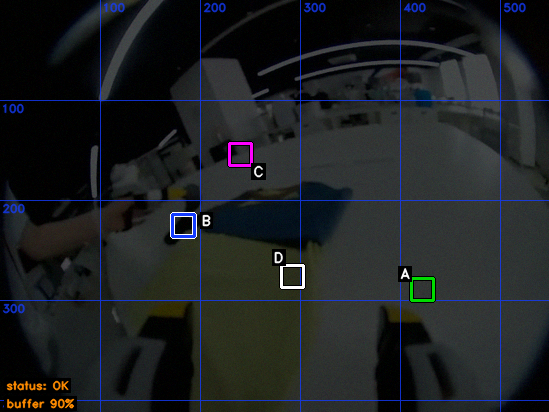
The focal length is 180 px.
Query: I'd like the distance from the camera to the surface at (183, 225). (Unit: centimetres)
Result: Around 48.2 centimetres
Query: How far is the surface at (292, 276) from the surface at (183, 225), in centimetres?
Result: Around 42.2 centimetres
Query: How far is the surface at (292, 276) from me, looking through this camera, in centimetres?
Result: Around 20.1 centimetres
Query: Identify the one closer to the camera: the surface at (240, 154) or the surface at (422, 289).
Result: The surface at (422, 289)
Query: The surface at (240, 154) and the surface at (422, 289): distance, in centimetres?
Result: Around 135.9 centimetres
